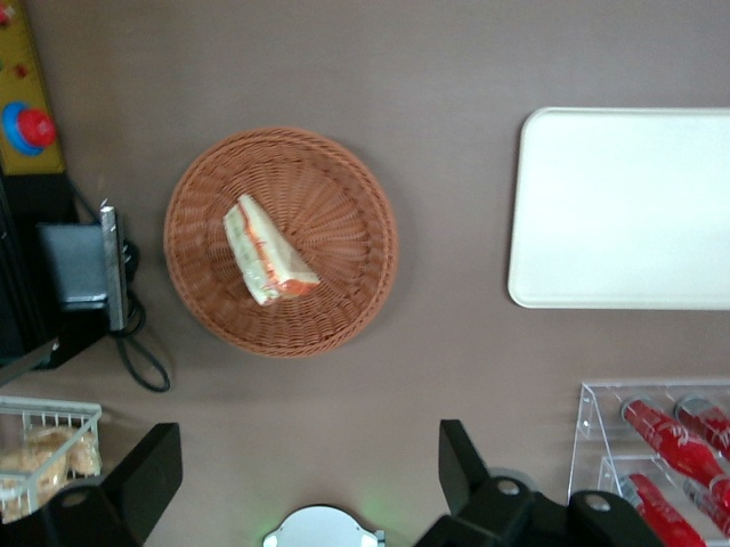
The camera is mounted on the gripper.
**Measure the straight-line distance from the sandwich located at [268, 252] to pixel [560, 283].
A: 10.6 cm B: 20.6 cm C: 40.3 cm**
C

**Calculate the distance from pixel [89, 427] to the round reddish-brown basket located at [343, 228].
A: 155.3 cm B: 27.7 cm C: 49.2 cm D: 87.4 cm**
C

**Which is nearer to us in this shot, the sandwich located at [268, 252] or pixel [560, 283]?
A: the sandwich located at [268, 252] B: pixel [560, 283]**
A

